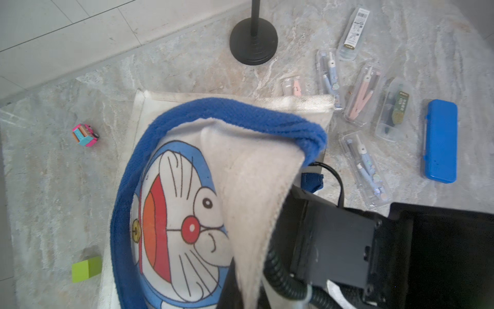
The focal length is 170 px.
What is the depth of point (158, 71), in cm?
39.9
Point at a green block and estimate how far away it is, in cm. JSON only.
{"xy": [86, 268], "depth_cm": 29.4}
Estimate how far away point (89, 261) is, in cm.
30.1
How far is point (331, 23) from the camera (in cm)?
41.2
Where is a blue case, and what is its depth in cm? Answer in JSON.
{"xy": [441, 129], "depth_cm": 33.8}
